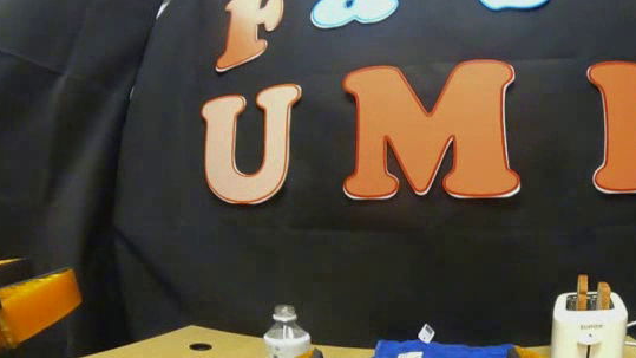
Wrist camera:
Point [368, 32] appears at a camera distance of 32 inches.
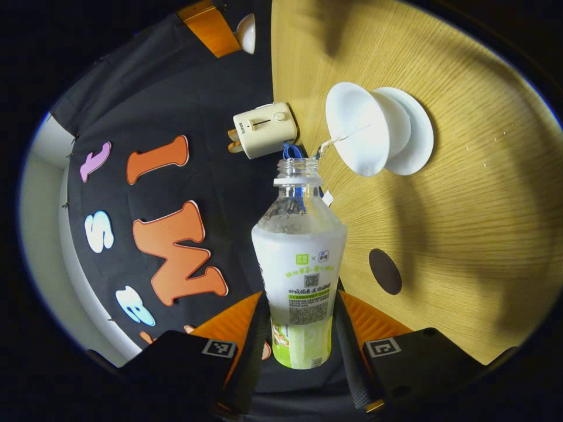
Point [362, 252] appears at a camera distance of 13 inches.
